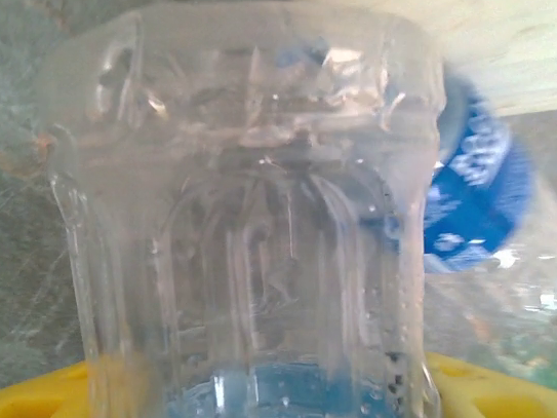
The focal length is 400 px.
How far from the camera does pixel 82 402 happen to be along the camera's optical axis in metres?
0.067

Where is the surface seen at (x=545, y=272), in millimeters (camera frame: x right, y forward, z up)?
(109, 165, -26)

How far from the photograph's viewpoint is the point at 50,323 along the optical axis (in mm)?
111

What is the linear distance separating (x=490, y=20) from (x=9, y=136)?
0.457ft

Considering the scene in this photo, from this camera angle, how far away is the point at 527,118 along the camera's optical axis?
0.275 meters

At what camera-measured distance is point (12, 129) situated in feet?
0.351

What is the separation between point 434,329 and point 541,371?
0.140m

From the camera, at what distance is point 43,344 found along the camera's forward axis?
0.362 ft

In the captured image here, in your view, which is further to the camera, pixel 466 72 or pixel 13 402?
pixel 466 72

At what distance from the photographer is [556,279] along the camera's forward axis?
0.168 m

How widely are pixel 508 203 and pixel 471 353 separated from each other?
0.462 feet

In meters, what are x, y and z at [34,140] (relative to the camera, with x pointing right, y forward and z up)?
(-0.067, 0.110, 0.019)

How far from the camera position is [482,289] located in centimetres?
24.3

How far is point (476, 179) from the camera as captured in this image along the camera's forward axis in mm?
122

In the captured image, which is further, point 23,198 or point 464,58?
point 464,58

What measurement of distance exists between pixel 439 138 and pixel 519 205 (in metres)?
0.042

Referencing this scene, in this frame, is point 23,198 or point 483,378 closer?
point 483,378
